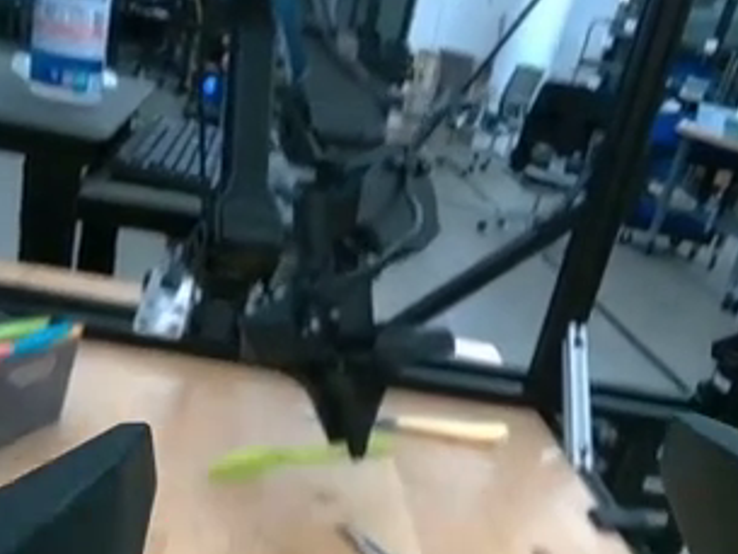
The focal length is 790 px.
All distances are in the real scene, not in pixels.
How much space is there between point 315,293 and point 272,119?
0.914ft

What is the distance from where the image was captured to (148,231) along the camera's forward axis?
1066 mm

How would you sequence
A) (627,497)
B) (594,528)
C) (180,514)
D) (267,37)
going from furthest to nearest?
1. (627,497)
2. (267,37)
3. (594,528)
4. (180,514)

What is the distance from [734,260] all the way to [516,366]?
15.979 feet

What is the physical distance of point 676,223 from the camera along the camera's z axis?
545.9 cm

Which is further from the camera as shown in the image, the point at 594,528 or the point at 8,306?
the point at 8,306

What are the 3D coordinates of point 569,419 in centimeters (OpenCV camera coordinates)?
(19.9, 14.3, 78.8)

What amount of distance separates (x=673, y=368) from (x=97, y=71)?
9.552ft

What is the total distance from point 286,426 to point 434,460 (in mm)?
135

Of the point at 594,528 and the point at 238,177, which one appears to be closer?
the point at 594,528

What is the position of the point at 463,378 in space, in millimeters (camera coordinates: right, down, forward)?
(100, 109, 845)

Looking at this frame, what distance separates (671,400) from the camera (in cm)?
91.3

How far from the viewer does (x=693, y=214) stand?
17.713 ft

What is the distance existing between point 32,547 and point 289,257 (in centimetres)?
50.9

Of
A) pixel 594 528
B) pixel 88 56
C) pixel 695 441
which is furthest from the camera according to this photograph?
pixel 88 56

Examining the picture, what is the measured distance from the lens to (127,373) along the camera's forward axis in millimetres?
711

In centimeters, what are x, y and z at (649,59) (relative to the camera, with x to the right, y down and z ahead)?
(26.1, -20.3, 75.3)

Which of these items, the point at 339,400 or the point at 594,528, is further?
the point at 594,528

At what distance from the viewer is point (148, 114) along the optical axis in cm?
142.7

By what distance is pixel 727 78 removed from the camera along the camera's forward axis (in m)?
5.631

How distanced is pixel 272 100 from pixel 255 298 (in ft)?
0.640

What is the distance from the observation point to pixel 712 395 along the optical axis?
90.9 cm

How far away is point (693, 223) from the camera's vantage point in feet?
17.688
